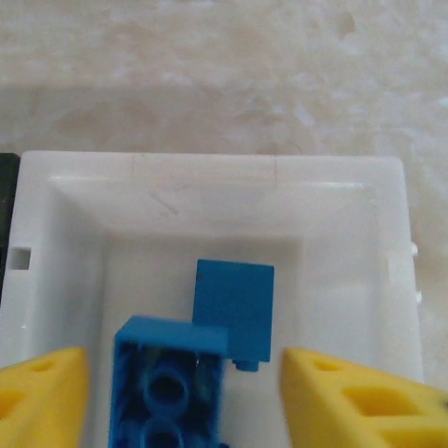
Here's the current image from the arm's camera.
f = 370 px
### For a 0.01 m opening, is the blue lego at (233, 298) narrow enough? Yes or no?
No

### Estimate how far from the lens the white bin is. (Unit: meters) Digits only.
0.190

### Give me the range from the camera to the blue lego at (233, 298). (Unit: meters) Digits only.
0.148

